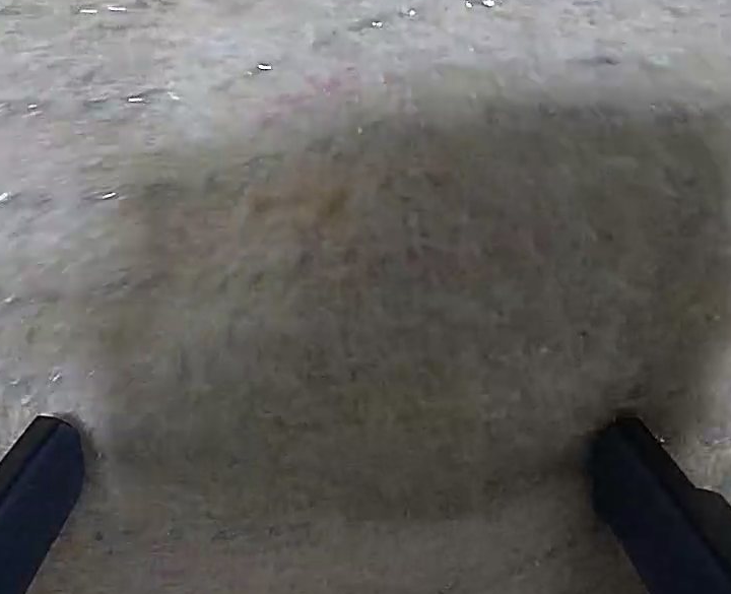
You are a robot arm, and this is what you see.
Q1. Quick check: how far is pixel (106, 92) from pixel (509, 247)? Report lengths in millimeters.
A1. roughly 75 millimeters

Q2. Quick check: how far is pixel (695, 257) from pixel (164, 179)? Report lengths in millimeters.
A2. roughly 102 millimeters

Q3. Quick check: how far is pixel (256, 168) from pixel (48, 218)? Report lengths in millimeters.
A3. roughly 36 millimeters

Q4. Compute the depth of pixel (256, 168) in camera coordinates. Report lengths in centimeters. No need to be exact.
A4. roughly 10 centimeters

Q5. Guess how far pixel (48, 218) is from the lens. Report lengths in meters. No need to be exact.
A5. roughly 0.09 meters

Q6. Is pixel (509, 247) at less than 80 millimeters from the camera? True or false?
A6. false

